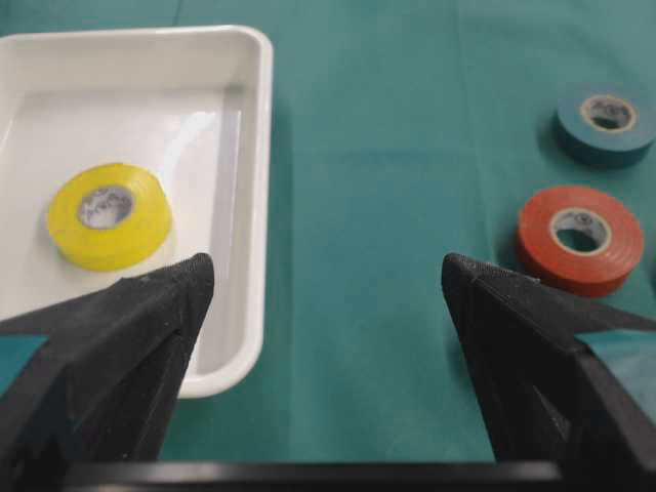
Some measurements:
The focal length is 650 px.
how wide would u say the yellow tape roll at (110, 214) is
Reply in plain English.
My estimate is 7cm.
